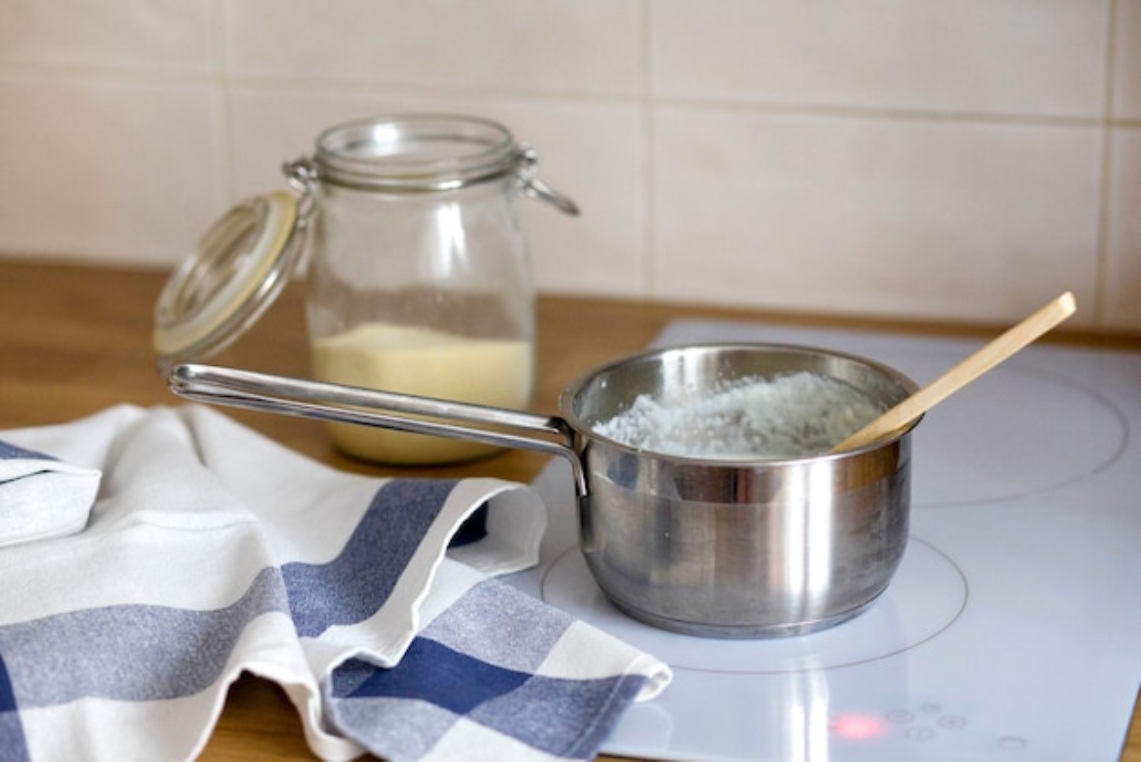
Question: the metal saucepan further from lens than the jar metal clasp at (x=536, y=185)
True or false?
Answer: False

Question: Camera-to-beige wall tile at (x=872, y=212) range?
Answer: Around 1.45 m

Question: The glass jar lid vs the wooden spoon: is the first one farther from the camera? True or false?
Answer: True

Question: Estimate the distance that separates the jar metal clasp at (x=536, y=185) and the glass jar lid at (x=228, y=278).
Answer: Around 0.16 m

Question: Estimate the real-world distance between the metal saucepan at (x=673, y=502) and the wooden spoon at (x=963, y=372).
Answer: Around 0.13 m

